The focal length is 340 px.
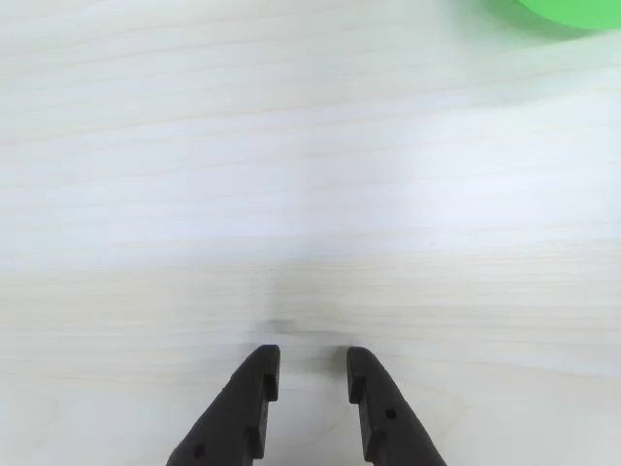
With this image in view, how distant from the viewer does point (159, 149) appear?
13.8cm

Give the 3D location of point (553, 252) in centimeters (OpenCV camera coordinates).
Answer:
(9.3, -0.1, 11.6)

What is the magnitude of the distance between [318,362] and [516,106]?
0.117 m

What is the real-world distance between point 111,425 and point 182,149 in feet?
0.396

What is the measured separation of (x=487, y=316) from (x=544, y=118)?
71mm

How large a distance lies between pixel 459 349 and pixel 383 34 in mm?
118

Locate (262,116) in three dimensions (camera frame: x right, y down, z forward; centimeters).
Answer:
(-0.8, -5.4, 13.1)

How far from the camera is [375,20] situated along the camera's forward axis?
0.125 m

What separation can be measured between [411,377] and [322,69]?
0.120 m

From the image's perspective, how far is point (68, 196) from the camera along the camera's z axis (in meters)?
0.145

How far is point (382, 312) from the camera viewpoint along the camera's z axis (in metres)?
0.126

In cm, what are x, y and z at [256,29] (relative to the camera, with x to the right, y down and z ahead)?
(-1.0, -8.7, 13.1)

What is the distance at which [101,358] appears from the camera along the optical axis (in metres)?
0.143

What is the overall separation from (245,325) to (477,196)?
9.8cm

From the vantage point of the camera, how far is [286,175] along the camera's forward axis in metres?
0.130

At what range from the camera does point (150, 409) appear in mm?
141

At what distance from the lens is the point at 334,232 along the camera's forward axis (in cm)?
12.7

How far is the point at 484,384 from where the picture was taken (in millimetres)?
120
